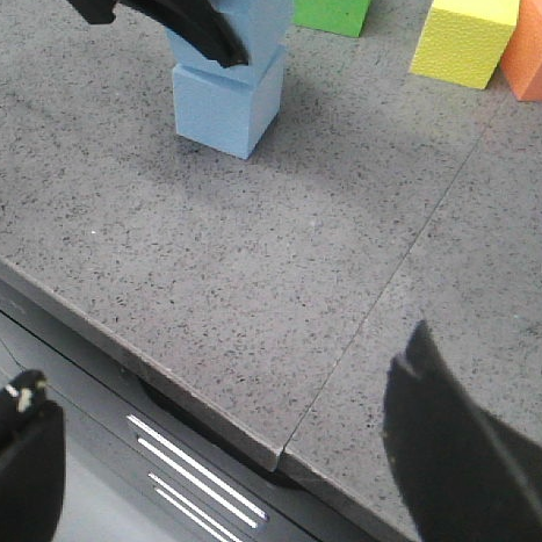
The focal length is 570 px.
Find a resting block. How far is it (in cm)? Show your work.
Location: (472, 19)
Edges: (427, 16), (506, 41)
Span in the image = sqrt((506 - 427)^2 + (41 - 16)^2) = 83 px
Real span: about 6.0 cm
Distance from the camera = focal length * real span / span in the image = 570 * 6.0 / 83 = 41.2 cm
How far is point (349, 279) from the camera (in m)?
0.361
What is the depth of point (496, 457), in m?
0.077
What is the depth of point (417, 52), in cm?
45.7
